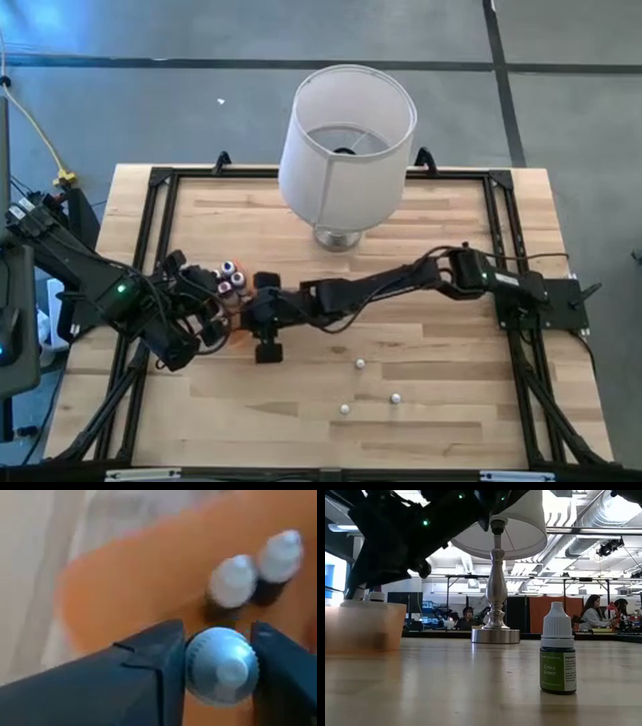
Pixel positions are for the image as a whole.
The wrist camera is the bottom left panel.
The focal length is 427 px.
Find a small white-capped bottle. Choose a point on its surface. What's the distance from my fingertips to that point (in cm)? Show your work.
Where the fingertips would meet: at (222, 637), depth ≈ 10.9 cm
Small white-capped bottle: at (221, 657), depth ≈ 8.9 cm
Forward = object depth - fingertip depth = 8.9 - 10.9 = -2.0 cm
Right of the fingertips ≈ -0.2 cm
Down from the fingertips ≈ 0.1 cm
Total distance = sqrt(forward^2 + right^2 + down^2) = sqrt((-2.0)^2 + (-0.2)^2 + 0.1^2) = 2.0 cm
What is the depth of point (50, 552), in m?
0.212
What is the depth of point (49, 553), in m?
0.211
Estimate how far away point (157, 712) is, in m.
0.062
